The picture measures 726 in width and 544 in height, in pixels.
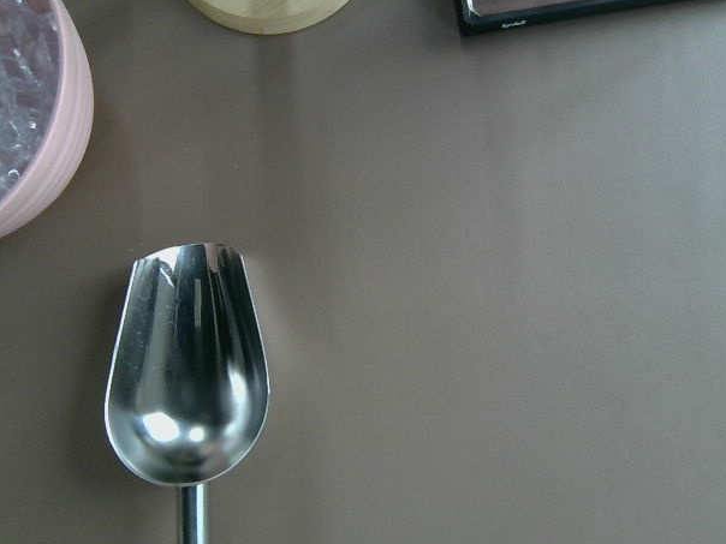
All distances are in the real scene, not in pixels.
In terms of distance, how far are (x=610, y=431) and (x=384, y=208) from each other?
204 mm

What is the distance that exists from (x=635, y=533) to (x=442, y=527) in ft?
0.397

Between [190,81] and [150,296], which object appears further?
[190,81]

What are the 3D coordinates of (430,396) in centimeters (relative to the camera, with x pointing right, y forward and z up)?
(4.4, 36.0, -8.1)

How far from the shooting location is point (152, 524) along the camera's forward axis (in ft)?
1.182

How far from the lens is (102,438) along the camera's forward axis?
14.36 inches

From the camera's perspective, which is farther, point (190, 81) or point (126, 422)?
point (190, 81)

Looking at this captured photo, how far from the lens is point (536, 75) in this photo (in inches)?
14.53

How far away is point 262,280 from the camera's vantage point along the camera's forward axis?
36.7 centimetres

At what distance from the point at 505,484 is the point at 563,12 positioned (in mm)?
308

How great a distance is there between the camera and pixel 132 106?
37.6cm

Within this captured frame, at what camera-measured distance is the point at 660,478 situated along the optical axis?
35.2 cm

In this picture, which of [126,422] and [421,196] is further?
[421,196]

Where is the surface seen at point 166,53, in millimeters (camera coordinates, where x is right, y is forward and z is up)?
(-134, 378, 149)

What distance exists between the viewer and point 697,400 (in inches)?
13.95

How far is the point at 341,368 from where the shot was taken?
363mm

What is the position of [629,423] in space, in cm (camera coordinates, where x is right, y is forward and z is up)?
(17.0, 35.5, -9.7)

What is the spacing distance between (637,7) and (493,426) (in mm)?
294

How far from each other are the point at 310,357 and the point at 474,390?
4.25 inches

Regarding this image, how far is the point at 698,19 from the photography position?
14.47 inches

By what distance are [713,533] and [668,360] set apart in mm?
111
